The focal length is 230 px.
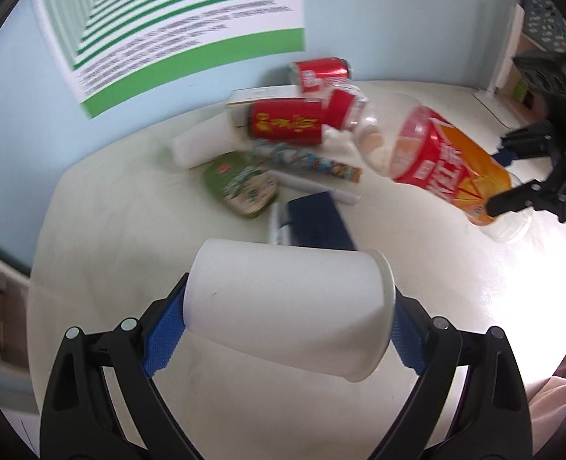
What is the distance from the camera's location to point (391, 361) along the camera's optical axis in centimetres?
16.9

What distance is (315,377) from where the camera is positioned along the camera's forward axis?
172mm

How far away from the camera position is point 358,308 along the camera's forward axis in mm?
89

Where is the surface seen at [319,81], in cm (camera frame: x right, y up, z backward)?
(6.0, 24.6, -31.6)

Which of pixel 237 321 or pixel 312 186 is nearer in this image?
pixel 237 321

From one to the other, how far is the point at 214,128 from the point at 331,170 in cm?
16.9

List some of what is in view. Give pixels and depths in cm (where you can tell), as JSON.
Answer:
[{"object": "white paper cup", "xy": [284, 304], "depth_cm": 9.3}, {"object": "white box", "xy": [262, 95]}, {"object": "dark blue box", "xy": [317, 223]}, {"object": "bottle", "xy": [439, 160]}, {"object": "white table", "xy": [117, 245]}, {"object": "blue wall", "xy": [25, 97]}]

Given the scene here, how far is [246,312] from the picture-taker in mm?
94

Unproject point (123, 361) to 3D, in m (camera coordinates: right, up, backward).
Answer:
(-0.053, -0.044, -0.052)

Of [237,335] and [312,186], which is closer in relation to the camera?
[237,335]

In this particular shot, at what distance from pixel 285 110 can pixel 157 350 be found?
282 millimetres

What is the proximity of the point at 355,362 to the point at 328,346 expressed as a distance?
0.054ft

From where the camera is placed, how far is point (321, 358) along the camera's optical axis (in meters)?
0.091

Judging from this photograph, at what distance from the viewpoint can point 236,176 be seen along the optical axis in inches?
10.67

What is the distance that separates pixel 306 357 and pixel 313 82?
376 millimetres

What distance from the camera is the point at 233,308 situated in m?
0.095

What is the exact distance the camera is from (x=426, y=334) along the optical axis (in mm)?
69
